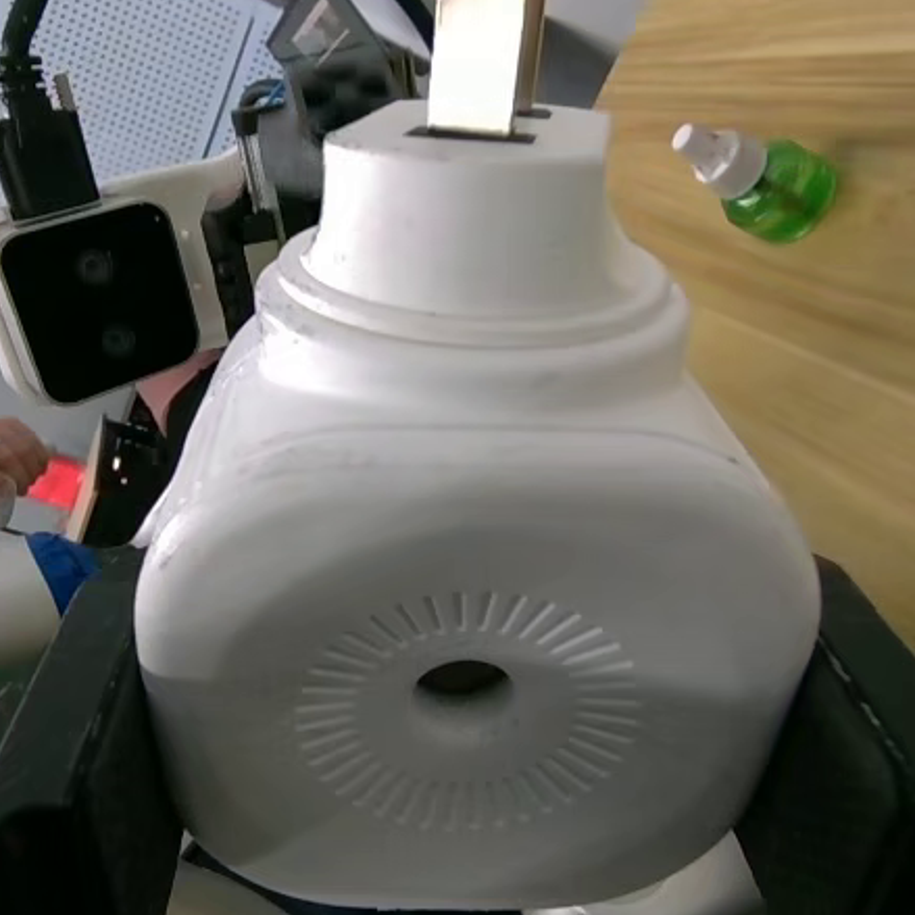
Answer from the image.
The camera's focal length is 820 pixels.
Suppose the right side of the image were blacked out. Would the green bottle at (774, 188) be hidden?
=> yes
If one arm comes in from the left edge of the photo and another from the right, which arm is farther from the green bottle at (774, 188), right or left?
=> left
